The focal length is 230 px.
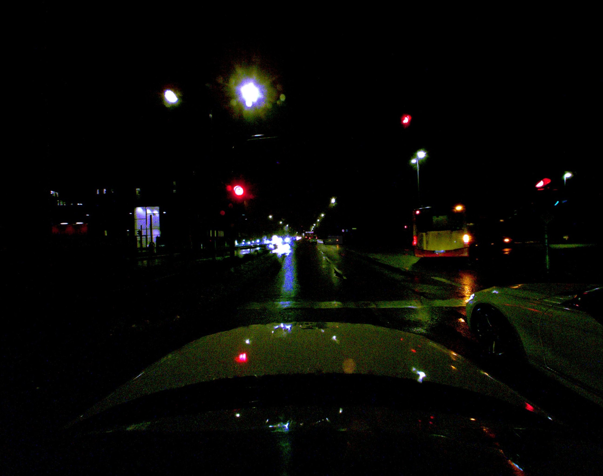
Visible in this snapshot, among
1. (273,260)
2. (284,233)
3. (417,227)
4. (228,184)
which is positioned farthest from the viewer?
(284,233)

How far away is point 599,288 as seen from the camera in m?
1.98

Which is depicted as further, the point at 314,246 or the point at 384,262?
the point at 314,246

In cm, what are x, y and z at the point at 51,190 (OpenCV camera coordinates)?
(-334, -60, 296)

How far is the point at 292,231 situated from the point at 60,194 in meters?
39.5

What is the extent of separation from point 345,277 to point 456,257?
6.63m

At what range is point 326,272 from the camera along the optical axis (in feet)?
32.1

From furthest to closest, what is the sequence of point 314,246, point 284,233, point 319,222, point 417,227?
point 319,222 > point 314,246 > point 284,233 > point 417,227

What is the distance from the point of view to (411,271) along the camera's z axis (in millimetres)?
9596

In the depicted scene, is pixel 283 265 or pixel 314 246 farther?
pixel 314 246

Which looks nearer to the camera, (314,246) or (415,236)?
(415,236)

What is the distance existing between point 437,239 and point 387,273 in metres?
4.42

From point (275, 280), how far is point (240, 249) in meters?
10.2

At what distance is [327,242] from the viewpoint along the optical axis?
45.8 meters

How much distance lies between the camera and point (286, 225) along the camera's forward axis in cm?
4234

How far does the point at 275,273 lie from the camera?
994 cm

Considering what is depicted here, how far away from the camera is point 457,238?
11237mm

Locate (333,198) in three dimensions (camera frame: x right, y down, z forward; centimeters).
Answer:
(652, -885, 5340)

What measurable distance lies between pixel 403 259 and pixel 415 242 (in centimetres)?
200

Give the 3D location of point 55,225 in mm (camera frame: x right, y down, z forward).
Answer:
(-3295, -141, 2967)

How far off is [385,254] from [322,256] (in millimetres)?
4802

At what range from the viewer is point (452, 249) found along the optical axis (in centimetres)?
1138

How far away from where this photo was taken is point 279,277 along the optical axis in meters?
8.70
